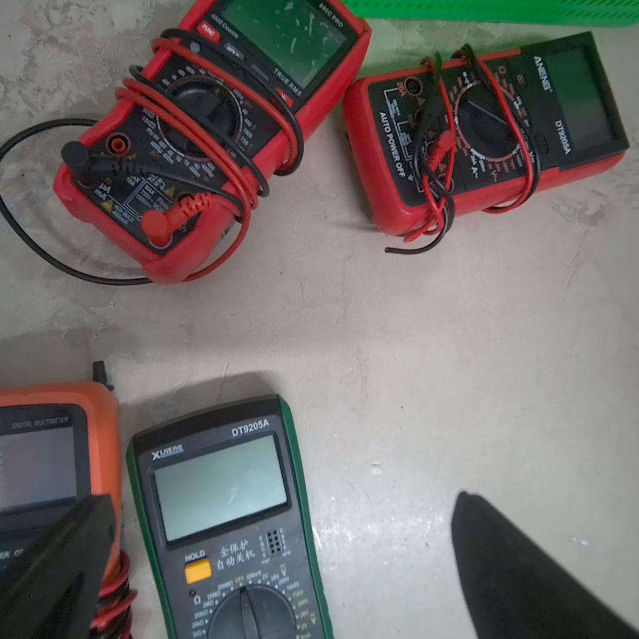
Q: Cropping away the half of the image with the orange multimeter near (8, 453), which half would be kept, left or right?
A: Right.
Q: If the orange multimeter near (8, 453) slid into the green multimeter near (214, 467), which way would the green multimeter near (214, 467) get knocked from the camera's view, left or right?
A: Right.
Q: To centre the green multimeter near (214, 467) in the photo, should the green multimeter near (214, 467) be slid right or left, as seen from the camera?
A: Right.
